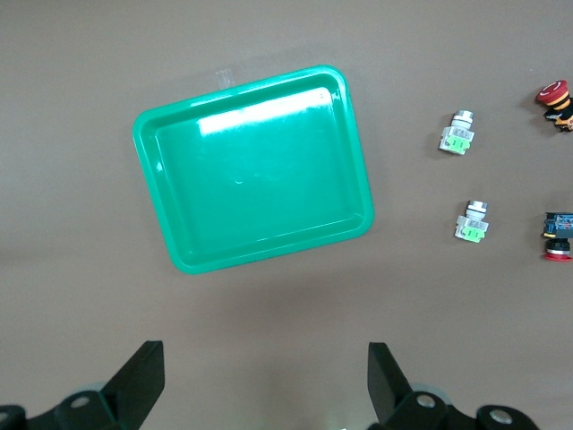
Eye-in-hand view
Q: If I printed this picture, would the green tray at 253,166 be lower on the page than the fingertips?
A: No.
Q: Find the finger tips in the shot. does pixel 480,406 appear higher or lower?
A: Lower.
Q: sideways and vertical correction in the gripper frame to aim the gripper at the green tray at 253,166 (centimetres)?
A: Left 5 cm; up 11 cm.
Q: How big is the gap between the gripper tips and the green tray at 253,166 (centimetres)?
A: 42 cm.
